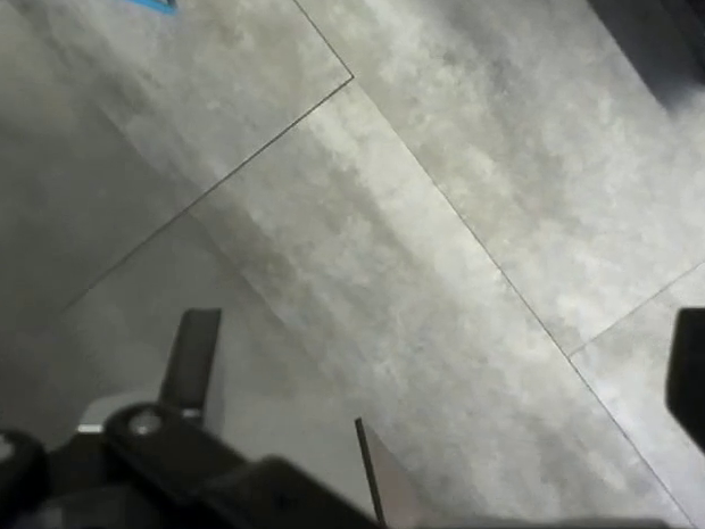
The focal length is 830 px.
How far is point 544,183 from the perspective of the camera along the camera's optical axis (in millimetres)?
1042

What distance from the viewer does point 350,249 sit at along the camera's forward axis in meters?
1.035

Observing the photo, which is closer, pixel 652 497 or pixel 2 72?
pixel 2 72

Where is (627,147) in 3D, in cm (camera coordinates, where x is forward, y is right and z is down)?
(104.2, 33.4, -14.4)

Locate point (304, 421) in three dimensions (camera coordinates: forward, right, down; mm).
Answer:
(1075, -63, 200)

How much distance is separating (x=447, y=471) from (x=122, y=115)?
0.622 meters

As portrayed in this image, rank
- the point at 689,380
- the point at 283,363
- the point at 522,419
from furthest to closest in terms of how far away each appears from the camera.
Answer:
the point at 522,419 > the point at 283,363 > the point at 689,380

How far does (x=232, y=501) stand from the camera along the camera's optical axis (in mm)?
92

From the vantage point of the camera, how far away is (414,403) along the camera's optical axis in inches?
43.26

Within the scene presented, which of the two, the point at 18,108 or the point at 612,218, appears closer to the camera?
the point at 18,108

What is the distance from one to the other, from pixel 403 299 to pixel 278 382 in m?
0.188

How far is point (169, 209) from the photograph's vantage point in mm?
996

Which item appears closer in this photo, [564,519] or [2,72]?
[2,72]

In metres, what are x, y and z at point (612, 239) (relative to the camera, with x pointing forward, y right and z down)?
(1.072, 0.323, -0.032)

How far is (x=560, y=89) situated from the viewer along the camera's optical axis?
3.323 ft

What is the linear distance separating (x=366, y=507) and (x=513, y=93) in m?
0.518

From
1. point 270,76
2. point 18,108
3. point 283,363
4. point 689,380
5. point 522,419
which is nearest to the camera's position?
point 689,380

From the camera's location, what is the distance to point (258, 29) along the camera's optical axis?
95.7 cm

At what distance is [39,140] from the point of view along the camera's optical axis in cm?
69.4

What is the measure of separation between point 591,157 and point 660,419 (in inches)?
14.54

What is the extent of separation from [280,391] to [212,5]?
475mm

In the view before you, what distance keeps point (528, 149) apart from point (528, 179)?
0.037 m

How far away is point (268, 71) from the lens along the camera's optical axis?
0.970 meters
